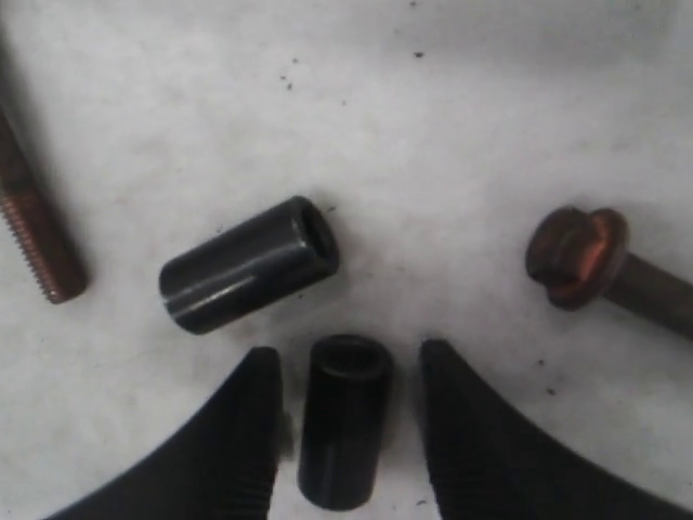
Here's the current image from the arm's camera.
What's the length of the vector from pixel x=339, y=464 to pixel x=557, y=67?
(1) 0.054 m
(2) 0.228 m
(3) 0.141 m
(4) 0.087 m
4
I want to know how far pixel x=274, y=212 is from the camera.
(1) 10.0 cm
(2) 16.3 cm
1
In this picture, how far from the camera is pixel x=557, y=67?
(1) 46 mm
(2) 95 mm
2
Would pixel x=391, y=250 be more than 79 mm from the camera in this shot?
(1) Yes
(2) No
1
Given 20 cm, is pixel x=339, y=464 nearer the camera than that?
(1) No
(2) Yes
2
